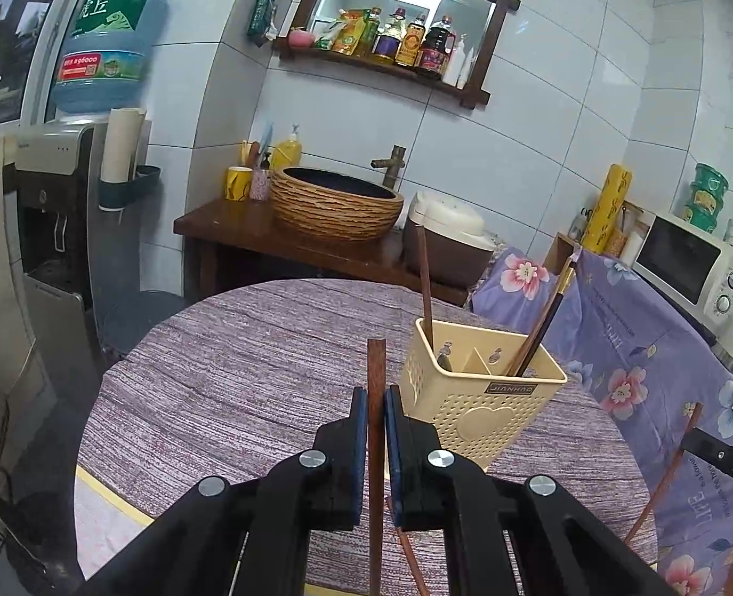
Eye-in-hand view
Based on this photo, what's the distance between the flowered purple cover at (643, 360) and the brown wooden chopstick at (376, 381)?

89.2 cm.

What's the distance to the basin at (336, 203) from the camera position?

75.5 cm.

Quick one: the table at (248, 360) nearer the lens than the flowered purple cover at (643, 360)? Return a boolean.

True

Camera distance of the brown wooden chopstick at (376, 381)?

11.9 cm.

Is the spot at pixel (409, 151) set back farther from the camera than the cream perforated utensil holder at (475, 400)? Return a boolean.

True

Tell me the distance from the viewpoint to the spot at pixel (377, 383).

11.9 cm.

